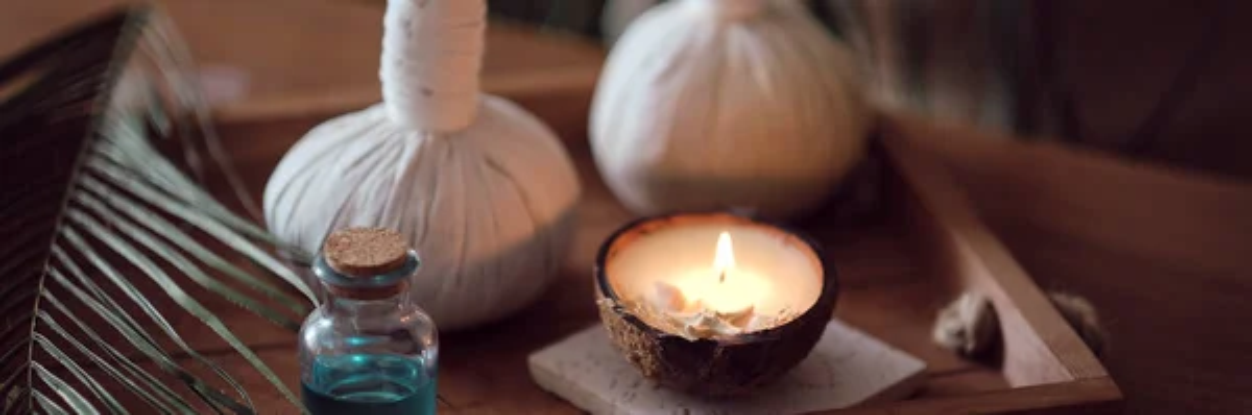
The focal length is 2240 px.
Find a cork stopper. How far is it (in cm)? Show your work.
Pixel: (364, 251)
Edge pixels: (322, 253), (407, 251)
Size in pixels = √((407 - 322)² + (253 - 251)²) = 85 px
True size ≈ 3.7 cm
Depth = focal length · true size / size in pixels = 2240 · 3.7 / 85 = 97.5 cm
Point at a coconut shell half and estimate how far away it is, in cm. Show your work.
Pixel: (710, 353)
Edge pixels: (599, 311), (814, 345)
Size in pixels = √((814 - 599)² + (345 - 311)²) = 218 px
True size ≈ 9.9 cm
Depth = focal length · true size / size in pixels = 2240 · 9.9 / 218 = 101.7 cm
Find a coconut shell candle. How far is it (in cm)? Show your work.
Pixel: (712, 299)
Edge pixels: (597, 290), (833, 309)
Size in pixels = √((833 - 597)² + (309 - 290)²) = 237 px
True size ≈ 11.3 cm
Depth = focal length · true size / size in pixels = 2240 · 11.3 / 237 = 106.8 cm
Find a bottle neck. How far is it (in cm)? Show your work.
Pixel: (364, 303)
Edge pixels: (326, 305), (403, 303)
Size in pixels = √((403 - 326)² + (305 - 303)²) = 77 px
True size ≈ 3.4 cm
Depth = focal length · true size / size in pixels = 2240 · 3.4 / 77 = 98.9 cm
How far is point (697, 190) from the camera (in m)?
1.208
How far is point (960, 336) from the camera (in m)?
1.124
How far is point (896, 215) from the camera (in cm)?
126.6
